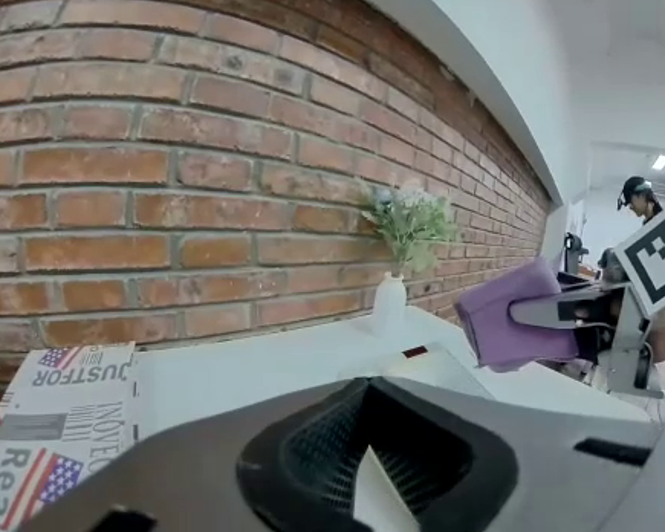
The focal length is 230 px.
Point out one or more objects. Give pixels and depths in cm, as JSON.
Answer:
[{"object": "phone", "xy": [415, 350], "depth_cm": 27.3}, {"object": "purple cloth", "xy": [506, 318], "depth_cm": 21.6}]

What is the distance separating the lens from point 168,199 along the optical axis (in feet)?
0.97

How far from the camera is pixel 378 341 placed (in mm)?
429

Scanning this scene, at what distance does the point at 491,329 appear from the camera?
22.9cm

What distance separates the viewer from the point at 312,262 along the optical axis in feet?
1.46

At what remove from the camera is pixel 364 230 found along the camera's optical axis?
0.49m

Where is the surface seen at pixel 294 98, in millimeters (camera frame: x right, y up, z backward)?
(-72, 284, -346)

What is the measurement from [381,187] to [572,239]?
93.13 inches

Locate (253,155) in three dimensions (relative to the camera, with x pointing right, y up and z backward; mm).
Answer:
(-128, 173, -341)

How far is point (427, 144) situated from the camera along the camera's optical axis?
0.54m

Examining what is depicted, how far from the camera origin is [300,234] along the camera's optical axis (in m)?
0.42

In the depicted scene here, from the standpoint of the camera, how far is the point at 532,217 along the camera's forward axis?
128.8 cm

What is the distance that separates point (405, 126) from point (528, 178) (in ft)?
3.90

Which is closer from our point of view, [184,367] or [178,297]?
[184,367]

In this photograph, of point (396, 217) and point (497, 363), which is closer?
point (497, 363)

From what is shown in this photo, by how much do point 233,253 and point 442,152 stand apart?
0.60m

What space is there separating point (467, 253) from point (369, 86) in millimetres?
665

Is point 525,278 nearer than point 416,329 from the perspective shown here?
Yes
